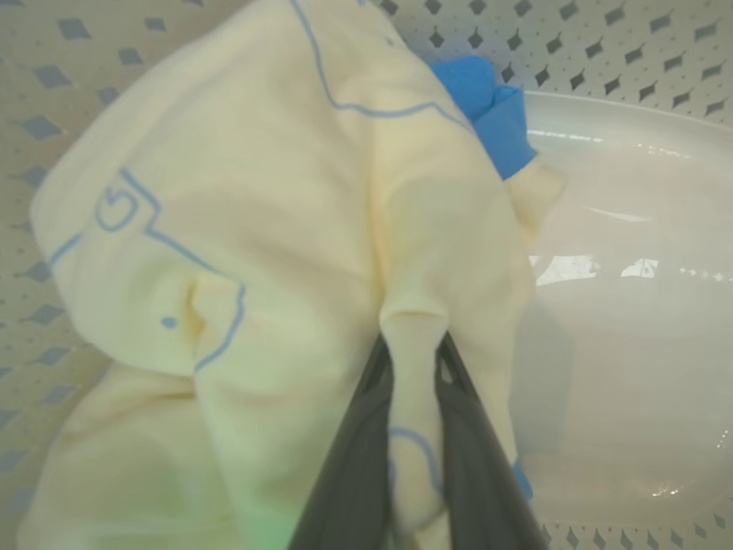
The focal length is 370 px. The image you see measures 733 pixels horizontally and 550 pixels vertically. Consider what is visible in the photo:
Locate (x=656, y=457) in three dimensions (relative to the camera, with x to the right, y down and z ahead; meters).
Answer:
(0.129, 0.082, 0.147)

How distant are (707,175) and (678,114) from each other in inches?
1.06

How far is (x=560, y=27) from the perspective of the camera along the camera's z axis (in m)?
0.121

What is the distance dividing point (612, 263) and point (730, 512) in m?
0.116

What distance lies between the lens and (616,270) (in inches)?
5.72

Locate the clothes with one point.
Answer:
[229,228]

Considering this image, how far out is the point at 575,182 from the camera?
5.56 inches

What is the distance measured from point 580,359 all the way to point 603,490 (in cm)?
5.9

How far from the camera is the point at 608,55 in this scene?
0.409 ft

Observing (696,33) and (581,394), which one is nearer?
(696,33)

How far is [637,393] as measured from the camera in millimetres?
151

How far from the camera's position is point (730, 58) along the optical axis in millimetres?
112

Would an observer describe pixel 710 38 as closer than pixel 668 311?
Yes

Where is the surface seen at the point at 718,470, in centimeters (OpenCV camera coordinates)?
(15.5, 8.6, 14.0)

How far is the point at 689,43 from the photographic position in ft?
0.373

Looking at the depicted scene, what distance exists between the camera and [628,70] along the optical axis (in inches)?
4.98
